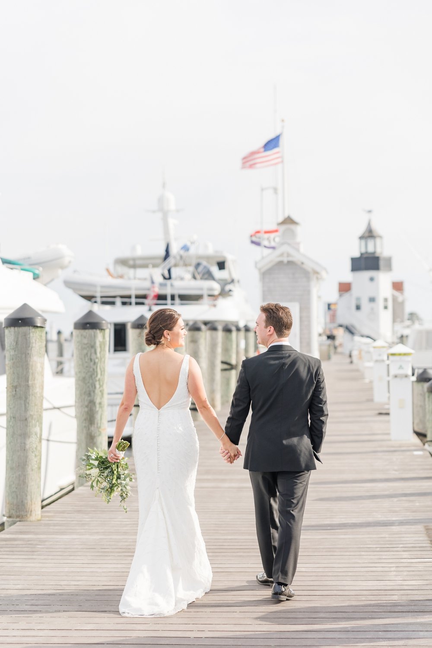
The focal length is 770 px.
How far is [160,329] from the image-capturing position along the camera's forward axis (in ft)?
15.8

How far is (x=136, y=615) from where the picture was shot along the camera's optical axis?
4488mm

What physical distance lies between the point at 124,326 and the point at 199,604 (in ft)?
66.1

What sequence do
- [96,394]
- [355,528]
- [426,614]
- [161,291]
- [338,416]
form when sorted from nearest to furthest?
[426,614], [355,528], [96,394], [338,416], [161,291]

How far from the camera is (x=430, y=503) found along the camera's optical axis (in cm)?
765

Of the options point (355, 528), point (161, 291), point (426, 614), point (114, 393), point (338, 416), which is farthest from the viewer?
point (161, 291)

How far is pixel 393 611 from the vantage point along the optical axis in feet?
14.9

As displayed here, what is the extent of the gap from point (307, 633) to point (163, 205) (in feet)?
96.5

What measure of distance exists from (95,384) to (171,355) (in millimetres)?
4027

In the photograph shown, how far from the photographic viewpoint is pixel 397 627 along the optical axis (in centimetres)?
428

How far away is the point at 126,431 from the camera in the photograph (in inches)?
659

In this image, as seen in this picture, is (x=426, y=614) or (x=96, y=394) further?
(x=96, y=394)

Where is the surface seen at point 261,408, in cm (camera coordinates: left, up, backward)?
(-29, -53, -485)

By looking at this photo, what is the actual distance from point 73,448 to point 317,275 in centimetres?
2246

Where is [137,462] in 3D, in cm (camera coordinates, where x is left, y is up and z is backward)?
(50, -88, -488)

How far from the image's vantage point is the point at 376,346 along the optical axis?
1895cm

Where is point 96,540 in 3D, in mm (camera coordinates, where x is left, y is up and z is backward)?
(1002, -1818, -6438)

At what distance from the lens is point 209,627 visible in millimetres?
4336

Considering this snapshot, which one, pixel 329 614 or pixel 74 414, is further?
pixel 74 414

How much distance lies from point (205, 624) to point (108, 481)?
1.30 metres

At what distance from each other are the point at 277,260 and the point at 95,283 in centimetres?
786

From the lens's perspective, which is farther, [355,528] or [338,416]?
[338,416]

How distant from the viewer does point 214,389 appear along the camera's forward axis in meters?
17.3
